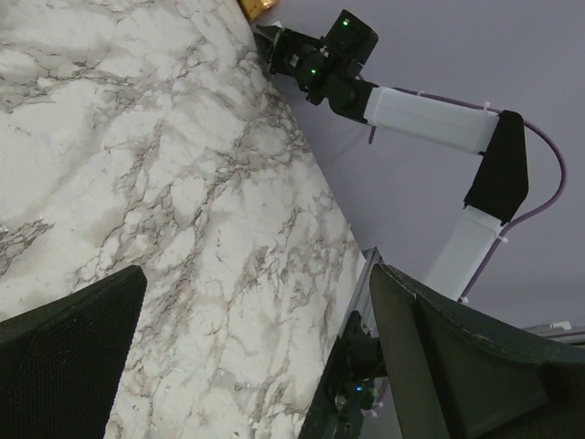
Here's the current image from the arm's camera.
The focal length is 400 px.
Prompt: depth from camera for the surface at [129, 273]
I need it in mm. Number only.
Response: 136

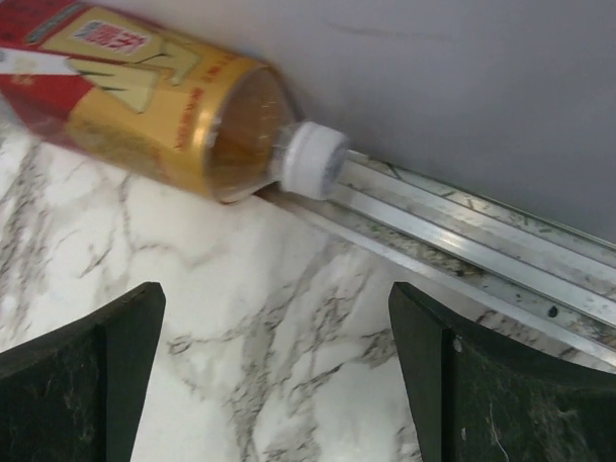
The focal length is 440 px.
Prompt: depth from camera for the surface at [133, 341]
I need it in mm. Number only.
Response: 119

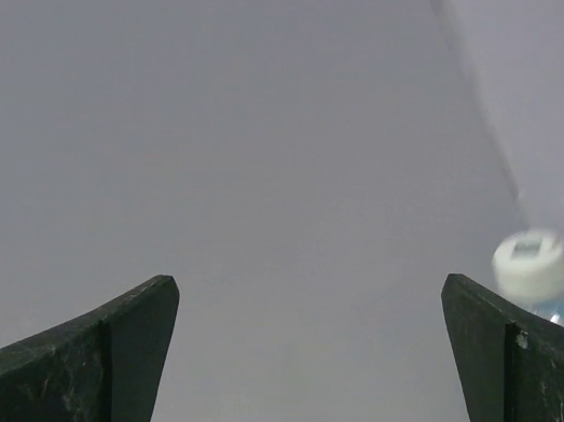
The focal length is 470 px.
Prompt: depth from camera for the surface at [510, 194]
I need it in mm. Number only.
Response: 215

